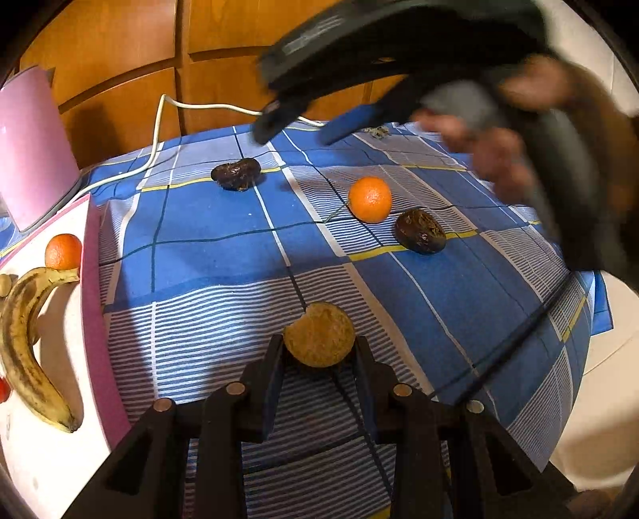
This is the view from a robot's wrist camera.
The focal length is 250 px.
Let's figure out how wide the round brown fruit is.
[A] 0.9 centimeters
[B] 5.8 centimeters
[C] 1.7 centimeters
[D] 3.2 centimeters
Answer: [D] 3.2 centimeters
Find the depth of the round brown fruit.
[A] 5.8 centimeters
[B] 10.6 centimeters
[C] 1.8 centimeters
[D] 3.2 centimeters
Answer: [B] 10.6 centimeters
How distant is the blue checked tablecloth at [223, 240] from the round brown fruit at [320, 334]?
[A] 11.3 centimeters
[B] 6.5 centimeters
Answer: [A] 11.3 centimeters
